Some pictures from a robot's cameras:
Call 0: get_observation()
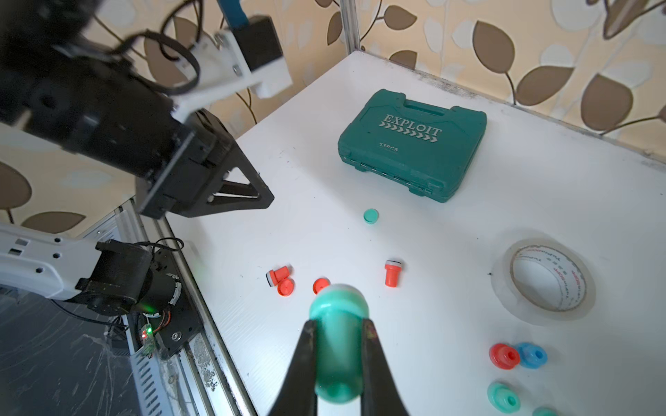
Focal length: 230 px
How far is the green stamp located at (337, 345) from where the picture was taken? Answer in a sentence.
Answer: Along the camera's viewing axis, the green stamp located at (337, 345) is 0.084 meters out.
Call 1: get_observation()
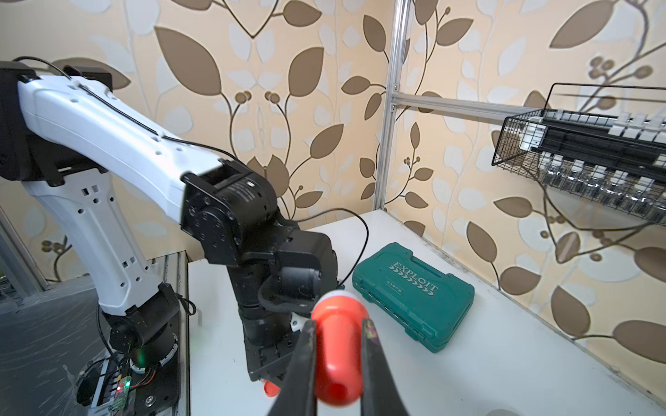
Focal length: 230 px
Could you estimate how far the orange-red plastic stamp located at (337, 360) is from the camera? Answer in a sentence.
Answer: Seen from the camera, the orange-red plastic stamp located at (337, 360) lies at a depth of 0.074 meters.
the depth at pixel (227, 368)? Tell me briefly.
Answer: From the lens, pixel (227, 368) is about 0.434 meters away.
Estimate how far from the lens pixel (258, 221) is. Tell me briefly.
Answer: Pixel (258, 221) lies at roughly 0.242 meters from the camera.
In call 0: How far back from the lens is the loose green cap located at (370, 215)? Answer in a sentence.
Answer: The loose green cap located at (370, 215) has a depth from the camera of 0.434 meters.
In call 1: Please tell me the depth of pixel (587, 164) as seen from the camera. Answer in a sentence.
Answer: The estimated depth of pixel (587, 164) from the camera is 0.352 meters.
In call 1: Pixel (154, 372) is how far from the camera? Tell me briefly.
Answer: Pixel (154, 372) appears at a camera distance of 0.409 meters.
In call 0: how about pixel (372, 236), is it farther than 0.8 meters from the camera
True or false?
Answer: false
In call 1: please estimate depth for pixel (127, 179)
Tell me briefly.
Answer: Looking through the camera, pixel (127, 179) is about 0.229 meters away.
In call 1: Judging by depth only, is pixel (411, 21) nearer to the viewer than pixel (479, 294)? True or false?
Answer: false
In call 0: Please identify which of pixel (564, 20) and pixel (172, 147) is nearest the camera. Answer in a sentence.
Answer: When pixel (564, 20) and pixel (172, 147) are compared by distance to the camera, the closer is pixel (172, 147).
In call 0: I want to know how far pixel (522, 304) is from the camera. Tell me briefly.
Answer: The z-distance from the camera to pixel (522, 304) is 0.299 meters.
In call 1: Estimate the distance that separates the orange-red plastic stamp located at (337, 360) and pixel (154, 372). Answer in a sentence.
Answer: A string stretched from the orange-red plastic stamp located at (337, 360) to pixel (154, 372) would measure 0.519 meters.
